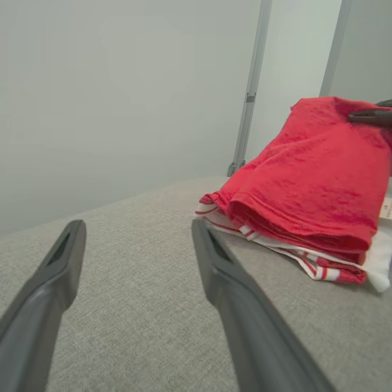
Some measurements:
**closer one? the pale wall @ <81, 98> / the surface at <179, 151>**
pale wall @ <81, 98>

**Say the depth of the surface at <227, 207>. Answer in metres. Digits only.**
0.290

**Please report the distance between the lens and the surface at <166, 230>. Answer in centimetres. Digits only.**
32.2

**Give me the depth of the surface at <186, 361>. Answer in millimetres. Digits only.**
165

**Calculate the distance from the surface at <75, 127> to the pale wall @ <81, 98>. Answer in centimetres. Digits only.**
6.7

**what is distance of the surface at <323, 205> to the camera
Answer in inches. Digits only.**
11.3

